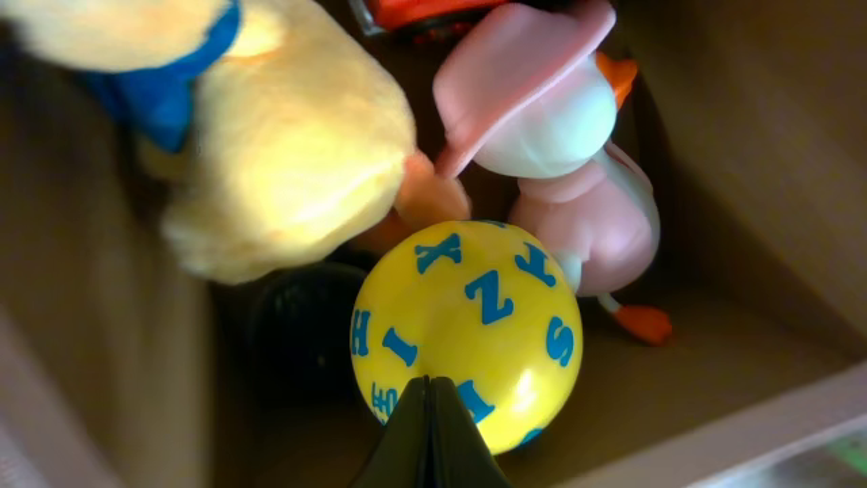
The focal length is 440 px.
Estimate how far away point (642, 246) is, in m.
0.144
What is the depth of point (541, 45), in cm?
11.7
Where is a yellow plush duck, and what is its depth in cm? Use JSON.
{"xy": [290, 161], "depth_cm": 10.5}
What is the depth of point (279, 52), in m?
0.103
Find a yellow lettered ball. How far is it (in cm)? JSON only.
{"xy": [465, 316], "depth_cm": 10.6}
